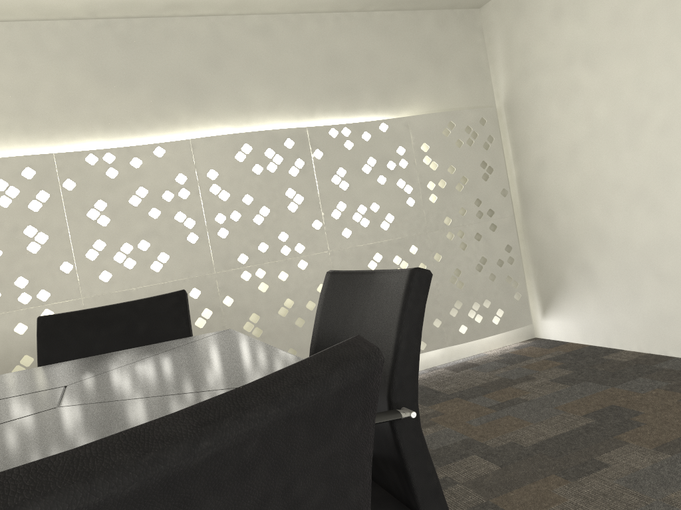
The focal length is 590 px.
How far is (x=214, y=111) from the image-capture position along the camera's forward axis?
2932mm

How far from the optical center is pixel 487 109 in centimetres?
344

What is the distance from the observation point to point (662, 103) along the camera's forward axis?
2.55 metres

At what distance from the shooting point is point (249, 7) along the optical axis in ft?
9.59

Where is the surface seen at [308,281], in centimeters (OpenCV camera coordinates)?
(-16, 13, 302)

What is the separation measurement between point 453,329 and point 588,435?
1.32 meters

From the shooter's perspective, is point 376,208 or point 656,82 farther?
point 376,208

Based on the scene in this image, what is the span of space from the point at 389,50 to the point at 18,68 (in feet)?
6.12

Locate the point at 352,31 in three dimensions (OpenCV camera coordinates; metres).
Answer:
(0.06, -1.22, 3.22)

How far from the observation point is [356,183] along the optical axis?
10.3ft

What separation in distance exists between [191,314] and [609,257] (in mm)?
2082

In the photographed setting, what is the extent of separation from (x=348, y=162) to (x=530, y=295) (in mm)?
1408

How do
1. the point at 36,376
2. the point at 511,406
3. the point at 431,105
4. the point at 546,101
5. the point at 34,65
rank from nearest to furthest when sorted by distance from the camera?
1. the point at 36,376
2. the point at 511,406
3. the point at 34,65
4. the point at 546,101
5. the point at 431,105

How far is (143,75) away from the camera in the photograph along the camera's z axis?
281 cm

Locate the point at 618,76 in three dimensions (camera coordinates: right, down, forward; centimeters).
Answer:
(129, -83, 273)

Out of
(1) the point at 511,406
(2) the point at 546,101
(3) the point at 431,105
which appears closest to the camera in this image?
(1) the point at 511,406

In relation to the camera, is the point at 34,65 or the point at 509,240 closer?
the point at 34,65

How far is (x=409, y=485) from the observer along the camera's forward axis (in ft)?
3.09

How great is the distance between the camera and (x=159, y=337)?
1641mm

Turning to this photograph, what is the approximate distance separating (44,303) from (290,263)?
113cm

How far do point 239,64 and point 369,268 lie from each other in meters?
1.24

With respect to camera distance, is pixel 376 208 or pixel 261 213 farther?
pixel 376 208

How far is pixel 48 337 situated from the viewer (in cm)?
162
